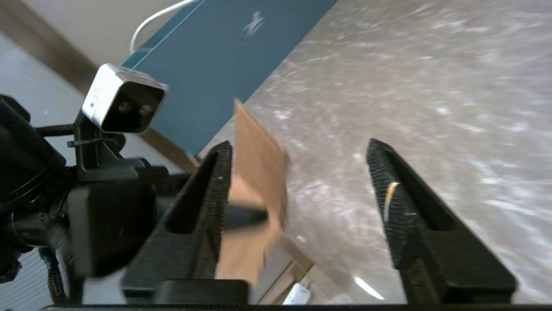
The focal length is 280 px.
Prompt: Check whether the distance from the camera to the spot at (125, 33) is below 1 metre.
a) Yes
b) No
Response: a

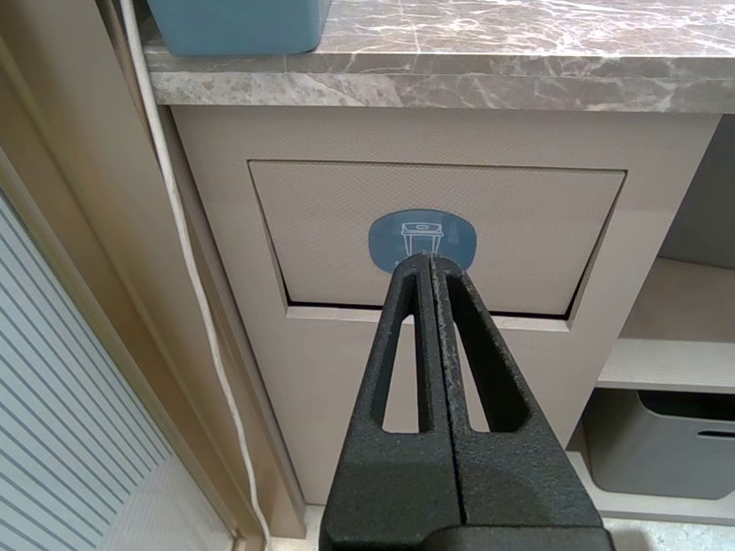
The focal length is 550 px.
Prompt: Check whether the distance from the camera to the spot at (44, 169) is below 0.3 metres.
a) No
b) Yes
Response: a

